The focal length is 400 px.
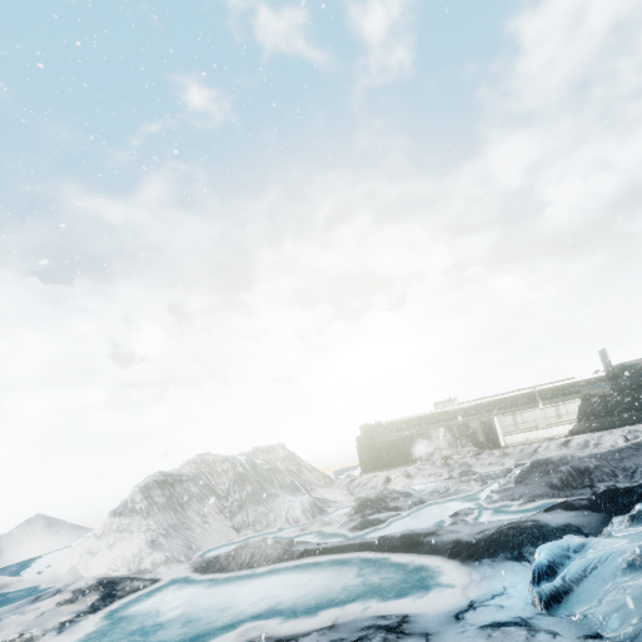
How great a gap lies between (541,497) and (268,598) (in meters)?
12.9

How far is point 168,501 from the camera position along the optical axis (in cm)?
2687

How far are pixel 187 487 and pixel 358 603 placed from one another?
855 inches

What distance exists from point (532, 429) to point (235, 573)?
2764cm

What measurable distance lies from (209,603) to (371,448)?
2690 centimetres

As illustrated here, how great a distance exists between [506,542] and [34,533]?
5385 cm

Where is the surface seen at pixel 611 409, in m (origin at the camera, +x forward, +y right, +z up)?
(30.83, 24.05, -7.58)

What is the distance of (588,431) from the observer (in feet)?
103

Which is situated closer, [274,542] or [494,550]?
[494,550]

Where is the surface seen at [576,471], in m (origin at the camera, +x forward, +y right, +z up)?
(17.88, 12.33, -7.37)

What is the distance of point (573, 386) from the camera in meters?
34.4

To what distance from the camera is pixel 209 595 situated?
15.6 m

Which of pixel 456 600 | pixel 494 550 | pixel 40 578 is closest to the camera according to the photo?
pixel 456 600

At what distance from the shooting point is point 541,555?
926 centimetres

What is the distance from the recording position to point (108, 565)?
2231cm

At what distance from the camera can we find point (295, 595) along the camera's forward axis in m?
13.4

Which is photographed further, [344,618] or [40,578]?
[40,578]

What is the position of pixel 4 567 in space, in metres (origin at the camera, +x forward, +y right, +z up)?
(36.53, -28.16, -22.44)

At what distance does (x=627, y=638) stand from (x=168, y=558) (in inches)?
842

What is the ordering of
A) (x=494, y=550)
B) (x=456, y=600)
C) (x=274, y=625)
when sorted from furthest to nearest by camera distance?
1. (x=494, y=550)
2. (x=274, y=625)
3. (x=456, y=600)

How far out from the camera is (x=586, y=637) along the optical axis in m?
6.30

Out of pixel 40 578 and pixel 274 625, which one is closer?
pixel 274 625

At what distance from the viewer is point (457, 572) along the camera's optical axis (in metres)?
11.4
